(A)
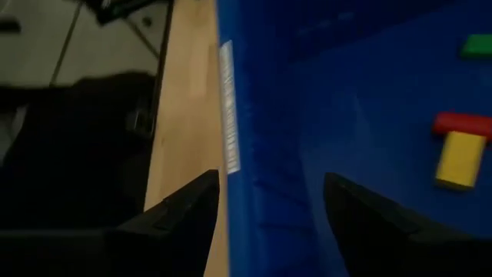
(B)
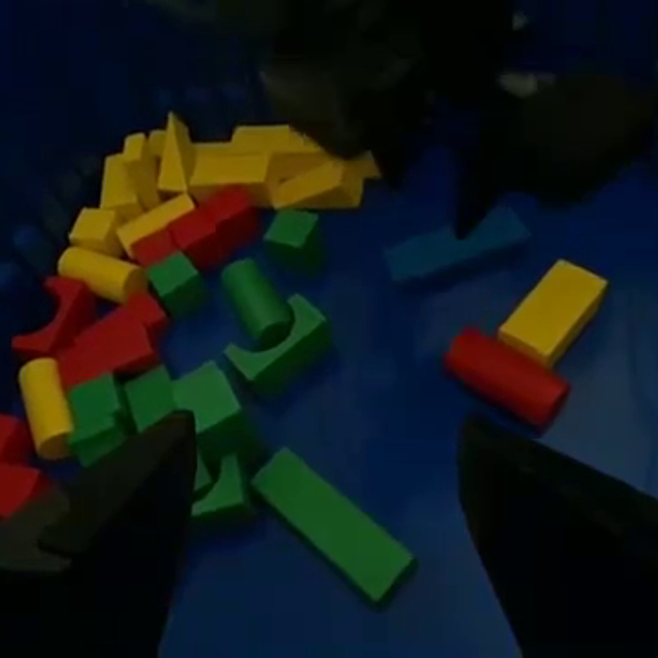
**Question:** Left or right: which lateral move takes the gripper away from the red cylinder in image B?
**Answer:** left

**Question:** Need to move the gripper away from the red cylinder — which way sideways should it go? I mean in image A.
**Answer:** left

